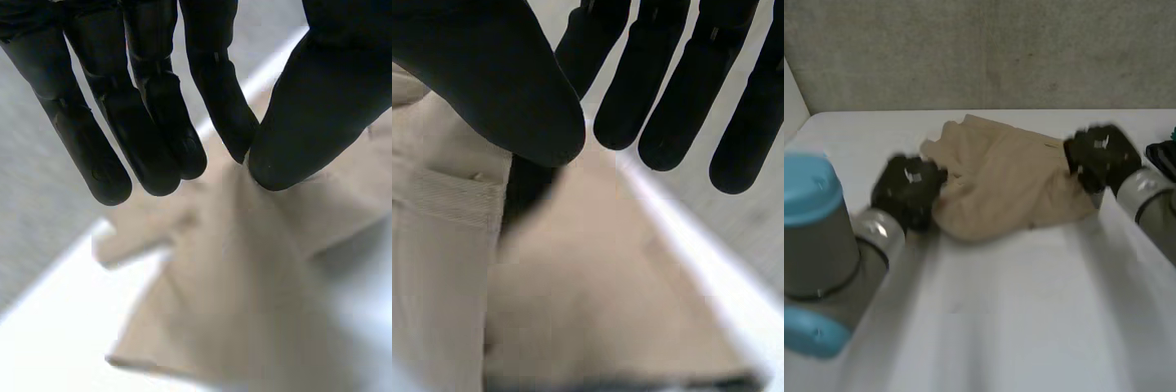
Pixel x=578, y=60 vs pixel x=730, y=285: is the first one nearer the camera?
=> Yep
Quick one: pixel x=780, y=350 nearer the lens than pixel x=543, y=7?
=> Yep
What's the depth of pixel x=724, y=214 in this frame? Tell me briefly.
=> Pixel x=724, y=214 is at a depth of 58.5 centimeters.
Looking at this photo, what's the depth of pixel x=653, y=197? Tell me briefly.
=> The picture puts pixel x=653, y=197 at a depth of 57.6 centimeters.
How far does the camera sit from pixel x=774, y=152? Tell me briefly.
=> The distance from the camera to pixel x=774, y=152 is 53.9 centimeters.
